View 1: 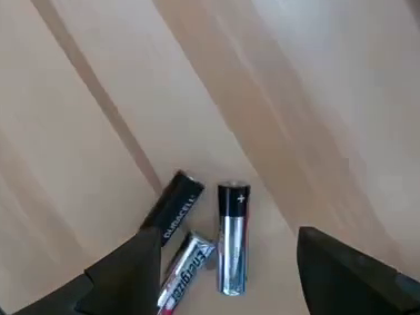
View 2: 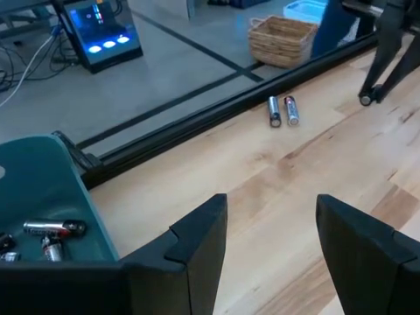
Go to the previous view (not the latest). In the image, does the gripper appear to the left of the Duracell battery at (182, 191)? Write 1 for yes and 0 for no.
0
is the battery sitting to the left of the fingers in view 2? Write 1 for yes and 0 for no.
0
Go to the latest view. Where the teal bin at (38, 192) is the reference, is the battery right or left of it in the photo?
right
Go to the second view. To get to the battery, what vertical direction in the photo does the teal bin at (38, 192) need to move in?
up
